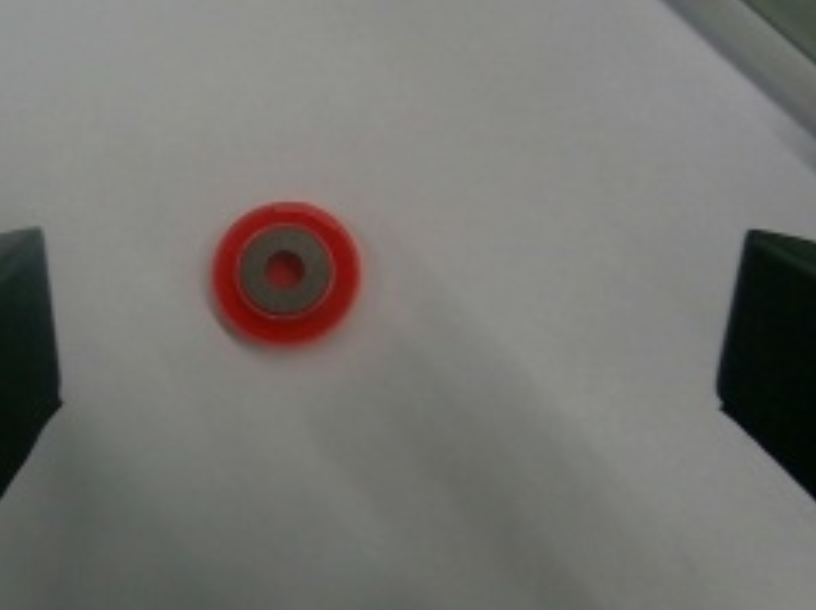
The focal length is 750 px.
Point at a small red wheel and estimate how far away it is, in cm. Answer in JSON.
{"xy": [286, 262], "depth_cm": 14.9}
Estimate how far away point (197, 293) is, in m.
0.153
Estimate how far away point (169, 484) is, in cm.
14.1
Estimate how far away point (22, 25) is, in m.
0.174
